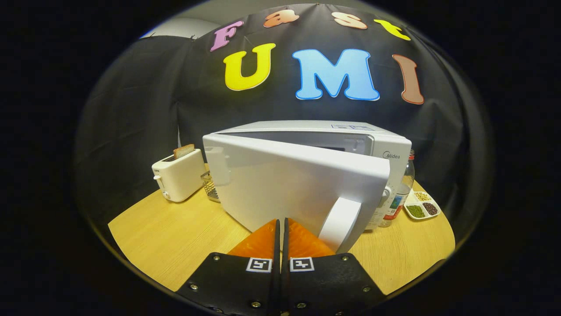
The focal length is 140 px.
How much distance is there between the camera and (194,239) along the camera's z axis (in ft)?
0.850

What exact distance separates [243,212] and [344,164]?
22.5 centimetres

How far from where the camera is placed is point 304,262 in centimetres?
6.3

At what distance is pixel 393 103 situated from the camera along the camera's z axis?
40.4cm

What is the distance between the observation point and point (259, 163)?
0.526ft

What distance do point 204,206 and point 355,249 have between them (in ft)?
1.466

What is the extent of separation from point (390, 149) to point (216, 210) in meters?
0.459

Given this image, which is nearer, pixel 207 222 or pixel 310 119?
pixel 207 222

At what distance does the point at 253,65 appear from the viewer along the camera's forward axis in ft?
1.772

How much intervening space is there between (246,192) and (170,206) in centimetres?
42.3

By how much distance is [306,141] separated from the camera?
0.220 metres

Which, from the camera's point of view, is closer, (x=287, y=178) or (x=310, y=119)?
(x=287, y=178)

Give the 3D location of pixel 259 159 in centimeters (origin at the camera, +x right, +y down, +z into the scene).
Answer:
(-2.8, -0.5, 15.8)

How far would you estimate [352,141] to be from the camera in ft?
0.645

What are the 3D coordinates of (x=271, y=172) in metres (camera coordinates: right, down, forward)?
(-0.014, 0.011, 0.153)

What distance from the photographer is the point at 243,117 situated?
2.185ft

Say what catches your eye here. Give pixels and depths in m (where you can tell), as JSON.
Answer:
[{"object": "microwave", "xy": [307, 175], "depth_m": 0.124}, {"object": "wooden table", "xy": [166, 237]}, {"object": "toaster", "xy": [179, 175], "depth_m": 0.399}, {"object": "wire basket", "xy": [210, 186]}, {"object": "bottle", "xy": [401, 193], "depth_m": 0.216}]

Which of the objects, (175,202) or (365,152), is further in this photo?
(175,202)
